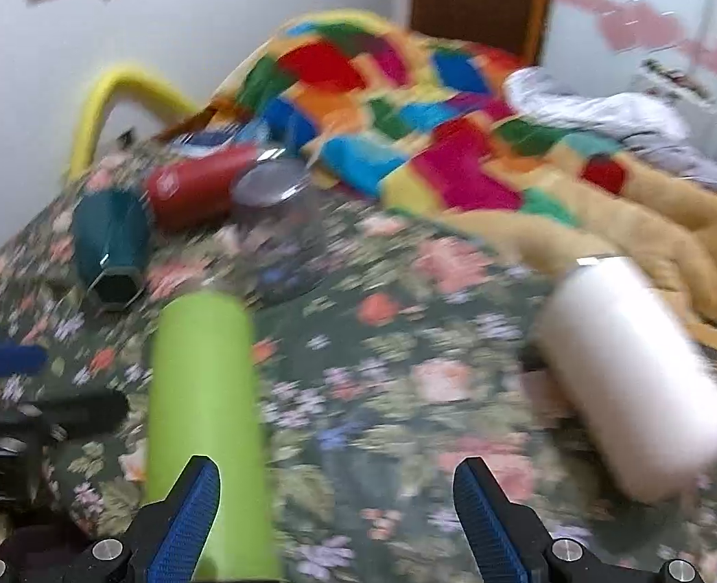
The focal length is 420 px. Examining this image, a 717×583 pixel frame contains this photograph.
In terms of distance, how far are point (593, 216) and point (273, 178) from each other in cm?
49.6

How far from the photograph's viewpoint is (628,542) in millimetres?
187

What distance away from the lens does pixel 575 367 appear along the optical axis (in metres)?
0.23

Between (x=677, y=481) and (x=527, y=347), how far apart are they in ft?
0.48

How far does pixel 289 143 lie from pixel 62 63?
0.95 m

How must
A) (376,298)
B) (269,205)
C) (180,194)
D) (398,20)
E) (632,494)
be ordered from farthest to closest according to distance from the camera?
(398,20)
(180,194)
(376,298)
(269,205)
(632,494)

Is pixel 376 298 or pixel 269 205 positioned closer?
pixel 269 205

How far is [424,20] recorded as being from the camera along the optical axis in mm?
2441

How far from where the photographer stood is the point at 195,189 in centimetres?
35.2

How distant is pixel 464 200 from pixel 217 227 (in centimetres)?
32.9

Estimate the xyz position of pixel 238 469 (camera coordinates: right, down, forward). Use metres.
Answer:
(-0.055, 0.080, 0.176)

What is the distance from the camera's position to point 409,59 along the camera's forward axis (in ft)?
2.82

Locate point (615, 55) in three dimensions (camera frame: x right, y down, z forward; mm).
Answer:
(1192, -1150, 1488)

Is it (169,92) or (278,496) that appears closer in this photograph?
(278,496)

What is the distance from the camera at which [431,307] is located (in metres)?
0.31

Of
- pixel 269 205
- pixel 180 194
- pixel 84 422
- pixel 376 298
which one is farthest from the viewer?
pixel 180 194

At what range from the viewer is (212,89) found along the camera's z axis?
154.7 centimetres

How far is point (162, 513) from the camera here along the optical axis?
7.8 centimetres

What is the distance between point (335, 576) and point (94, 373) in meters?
0.23

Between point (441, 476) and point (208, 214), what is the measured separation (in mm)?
299

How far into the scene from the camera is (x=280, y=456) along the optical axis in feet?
0.76

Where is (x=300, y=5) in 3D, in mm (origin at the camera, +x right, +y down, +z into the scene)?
(-249, -1434, 1737)

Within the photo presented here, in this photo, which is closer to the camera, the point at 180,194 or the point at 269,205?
the point at 269,205
